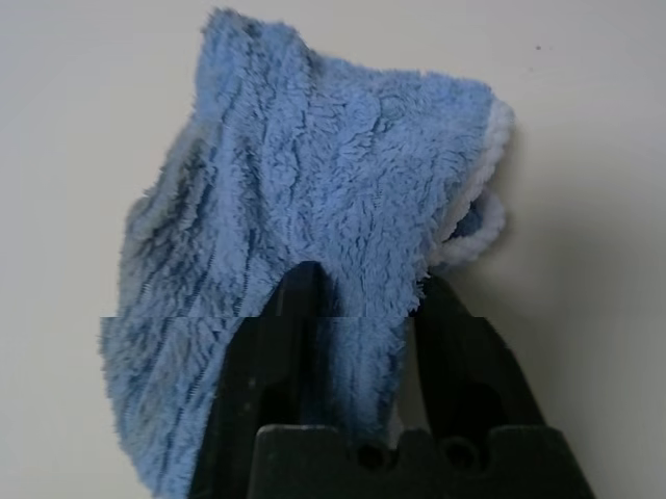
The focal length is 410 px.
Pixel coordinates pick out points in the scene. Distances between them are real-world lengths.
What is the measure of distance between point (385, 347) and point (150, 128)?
14.7 centimetres

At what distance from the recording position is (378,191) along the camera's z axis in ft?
0.385

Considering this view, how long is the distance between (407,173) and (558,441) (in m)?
0.075

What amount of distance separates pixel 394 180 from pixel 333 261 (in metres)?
0.029

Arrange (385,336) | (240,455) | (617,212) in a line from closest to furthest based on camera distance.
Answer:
(240,455)
(385,336)
(617,212)

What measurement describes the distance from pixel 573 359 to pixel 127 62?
0.227 meters

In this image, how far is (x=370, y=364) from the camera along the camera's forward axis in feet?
0.343

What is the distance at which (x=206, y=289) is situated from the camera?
0.127 metres

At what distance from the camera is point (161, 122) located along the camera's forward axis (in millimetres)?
184

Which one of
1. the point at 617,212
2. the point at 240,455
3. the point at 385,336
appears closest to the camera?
the point at 240,455

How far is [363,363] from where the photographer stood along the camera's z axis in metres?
0.105

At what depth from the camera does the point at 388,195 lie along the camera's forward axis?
116 millimetres

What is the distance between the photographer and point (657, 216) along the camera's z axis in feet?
0.473

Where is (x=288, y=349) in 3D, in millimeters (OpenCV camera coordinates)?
(-8, 21, 85)

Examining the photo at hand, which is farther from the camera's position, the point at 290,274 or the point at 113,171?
the point at 113,171

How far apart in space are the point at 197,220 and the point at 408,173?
6.8 centimetres

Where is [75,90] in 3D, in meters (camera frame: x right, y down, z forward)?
(-0.121, -0.076, 0.195)

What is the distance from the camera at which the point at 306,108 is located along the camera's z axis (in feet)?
0.434

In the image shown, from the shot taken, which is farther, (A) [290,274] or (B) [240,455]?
(A) [290,274]

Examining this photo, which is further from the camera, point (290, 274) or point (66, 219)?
point (66, 219)

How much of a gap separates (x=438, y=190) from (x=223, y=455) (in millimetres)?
82

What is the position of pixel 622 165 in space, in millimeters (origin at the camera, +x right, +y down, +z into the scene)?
(110, -31, 149)

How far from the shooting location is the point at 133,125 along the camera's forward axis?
0.609 feet
